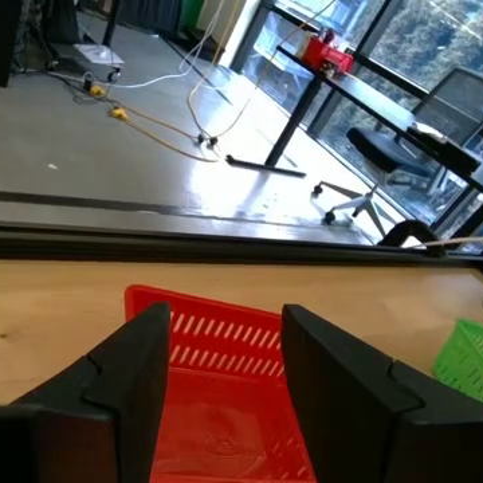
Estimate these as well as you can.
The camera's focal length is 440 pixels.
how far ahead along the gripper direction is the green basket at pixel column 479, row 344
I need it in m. Along the gripper's pointing direction, the green basket at pixel column 479, row 344 lies ahead of the fingertips by 0.26 m.
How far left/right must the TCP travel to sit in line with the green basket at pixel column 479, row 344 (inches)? Measured sideways from the fingers, the position of the green basket at pixel column 479, row 344 is 11 in to the right.
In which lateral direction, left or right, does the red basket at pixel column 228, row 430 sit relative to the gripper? To grasp the red basket at pixel column 228, row 430, the jaws have to slide right.
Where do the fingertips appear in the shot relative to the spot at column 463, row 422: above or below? In the shot, the fingertips are above the spot at column 463, row 422.
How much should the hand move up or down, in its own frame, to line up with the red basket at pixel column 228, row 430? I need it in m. The up/down offset of the red basket at pixel column 228, row 430 from the tool axis, in the tool frame, is 0.15 m down.
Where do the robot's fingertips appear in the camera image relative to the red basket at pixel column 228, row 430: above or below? The robot's fingertips appear above the red basket at pixel column 228, row 430 in the camera image.
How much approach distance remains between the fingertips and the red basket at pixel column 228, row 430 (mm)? In the pointing direction, the distance still to close between the jaws and the red basket at pixel column 228, row 430 is 122 mm.
